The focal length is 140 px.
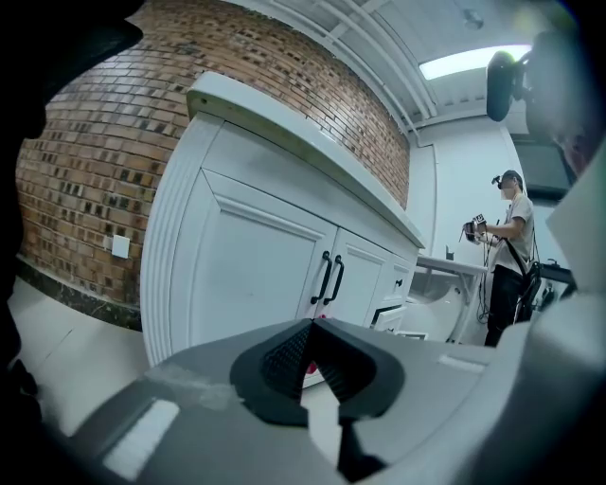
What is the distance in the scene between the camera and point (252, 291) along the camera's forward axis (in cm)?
23.8

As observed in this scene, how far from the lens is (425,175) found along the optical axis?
1426 millimetres

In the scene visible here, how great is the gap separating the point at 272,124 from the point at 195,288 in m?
0.279

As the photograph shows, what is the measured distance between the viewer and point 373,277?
1.421 ft

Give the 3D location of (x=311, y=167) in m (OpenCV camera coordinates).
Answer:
(0.012, -0.155, 0.267)

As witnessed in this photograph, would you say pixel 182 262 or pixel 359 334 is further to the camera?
pixel 182 262

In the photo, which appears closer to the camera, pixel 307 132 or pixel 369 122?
pixel 307 132

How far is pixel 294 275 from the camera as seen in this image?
280mm

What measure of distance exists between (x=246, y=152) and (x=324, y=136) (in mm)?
140

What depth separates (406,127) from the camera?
155.9cm

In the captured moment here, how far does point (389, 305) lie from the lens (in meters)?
0.535

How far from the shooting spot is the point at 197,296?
18.7cm

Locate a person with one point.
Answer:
(507, 247)

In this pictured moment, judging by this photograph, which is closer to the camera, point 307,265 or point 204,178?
point 204,178

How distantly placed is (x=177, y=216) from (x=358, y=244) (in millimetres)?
386

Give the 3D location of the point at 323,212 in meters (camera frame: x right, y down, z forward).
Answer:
(0.037, -0.067, 0.295)

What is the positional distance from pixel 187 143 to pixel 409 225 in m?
0.647

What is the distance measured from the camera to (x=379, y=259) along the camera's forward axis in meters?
0.435
